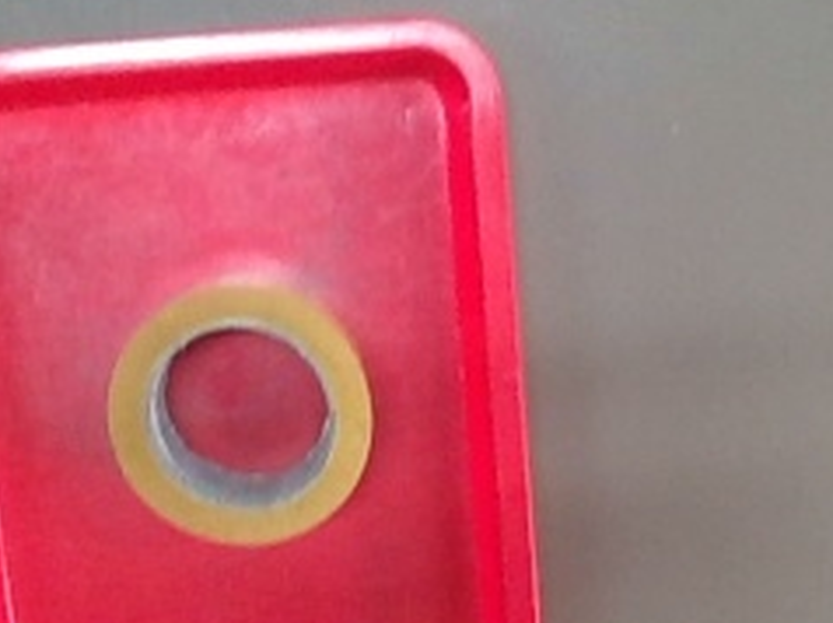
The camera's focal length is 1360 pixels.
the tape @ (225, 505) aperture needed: 11 centimetres.
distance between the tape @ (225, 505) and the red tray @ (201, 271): 10 centimetres.
